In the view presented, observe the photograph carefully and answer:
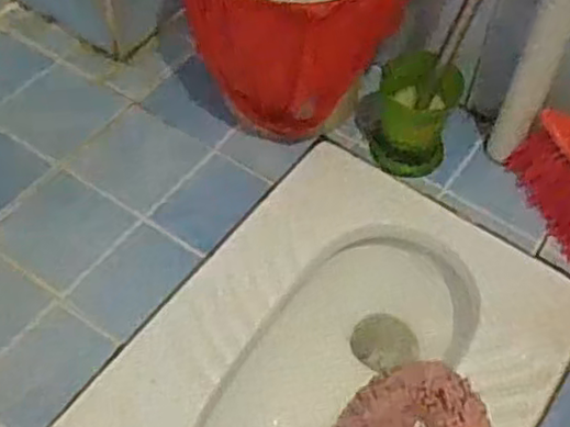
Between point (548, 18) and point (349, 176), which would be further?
point (349, 176)

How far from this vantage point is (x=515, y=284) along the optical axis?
958mm

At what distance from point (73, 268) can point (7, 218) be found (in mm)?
116

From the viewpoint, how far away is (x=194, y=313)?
913 mm

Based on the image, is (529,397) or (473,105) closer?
(529,397)

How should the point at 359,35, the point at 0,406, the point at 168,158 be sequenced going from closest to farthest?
the point at 0,406
the point at 359,35
the point at 168,158

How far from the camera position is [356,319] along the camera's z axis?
1.08 m

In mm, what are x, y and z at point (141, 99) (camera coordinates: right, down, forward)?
(-202, -161, 1084)

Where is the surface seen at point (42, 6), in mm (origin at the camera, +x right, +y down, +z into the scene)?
(-368, -316, 1176)

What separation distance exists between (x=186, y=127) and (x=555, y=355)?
573mm

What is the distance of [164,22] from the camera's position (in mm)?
1157

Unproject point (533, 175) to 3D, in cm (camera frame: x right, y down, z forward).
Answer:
(33.4, -5.2, 100.4)

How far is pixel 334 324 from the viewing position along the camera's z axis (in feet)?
3.55

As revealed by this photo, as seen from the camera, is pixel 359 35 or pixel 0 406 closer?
pixel 0 406

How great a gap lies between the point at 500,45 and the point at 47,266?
2.174 feet

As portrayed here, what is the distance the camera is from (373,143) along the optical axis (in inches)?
41.58

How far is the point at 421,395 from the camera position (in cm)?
46.0

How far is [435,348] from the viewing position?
1.03 metres

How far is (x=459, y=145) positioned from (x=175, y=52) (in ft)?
1.49

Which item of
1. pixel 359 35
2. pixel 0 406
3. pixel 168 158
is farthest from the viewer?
pixel 168 158

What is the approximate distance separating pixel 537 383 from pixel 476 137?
1.231ft

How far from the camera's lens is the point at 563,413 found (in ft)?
2.83

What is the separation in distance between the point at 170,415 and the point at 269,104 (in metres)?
0.40
